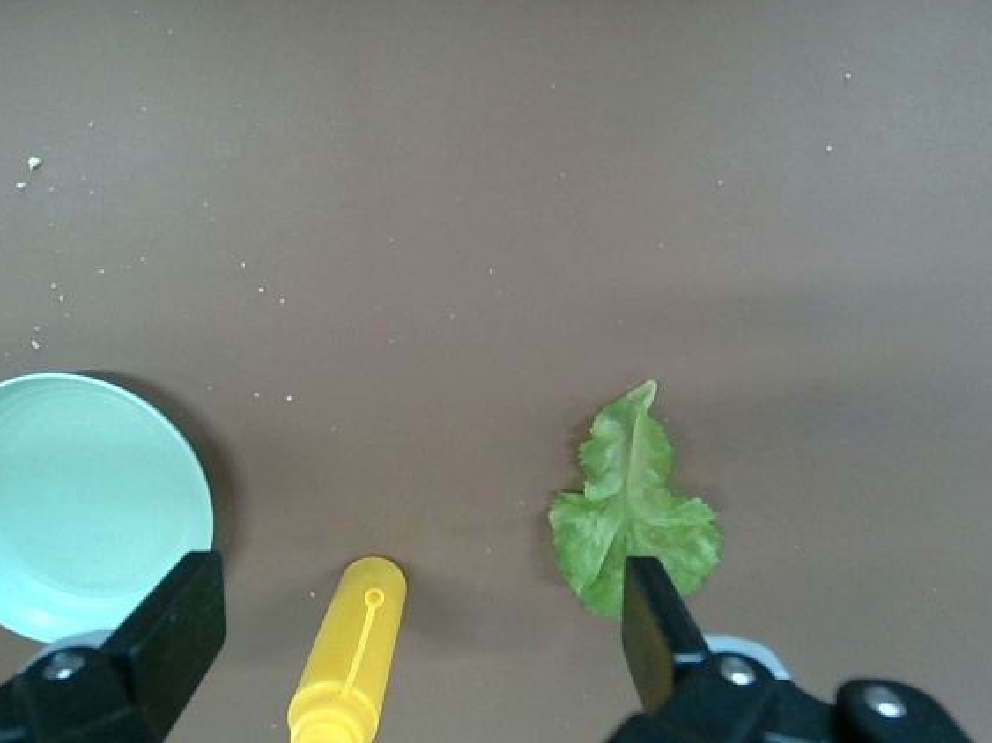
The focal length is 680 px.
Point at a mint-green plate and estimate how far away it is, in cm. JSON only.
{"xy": [59, 504], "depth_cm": 47.8}
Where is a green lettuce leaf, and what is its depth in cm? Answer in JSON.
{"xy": [631, 504], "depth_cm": 46.7}
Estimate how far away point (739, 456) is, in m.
0.474
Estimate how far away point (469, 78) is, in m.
0.435
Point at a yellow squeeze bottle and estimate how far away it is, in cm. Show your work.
Pixel: (347, 655)
Edges: (314, 644), (391, 661)
Span in pixels = sqrt((391 - 314)^2 + (661 - 644)^2) = 79 px
True span: about 4.6 cm
Distance = focal length * true span / span in pixels = 680 * 4.6 / 79 = 39.6 cm
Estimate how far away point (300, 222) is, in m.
0.451
